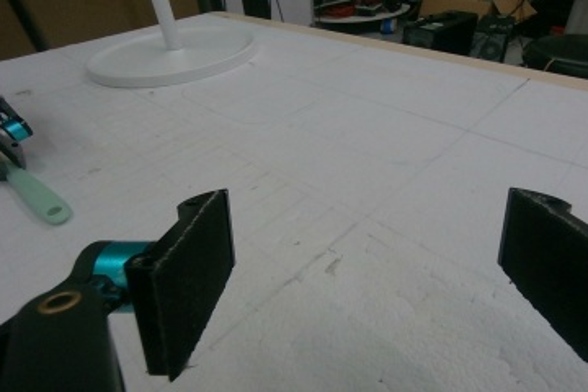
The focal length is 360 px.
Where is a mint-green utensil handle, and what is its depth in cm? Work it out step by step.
Location: (44, 201)
Endpoints: (27, 205), (43, 184)
Span in the image = sqrt((43 - 27)^2 + (205 - 184)^2) = 26 px
Physical span ≈ 1.7 cm
Distance from the camera = focal length * physical span / span in the image = 360 * 1.7 / 26 = 23.5 cm
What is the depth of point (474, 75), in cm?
35.4
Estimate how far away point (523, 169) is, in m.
0.228
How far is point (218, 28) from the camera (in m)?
0.539
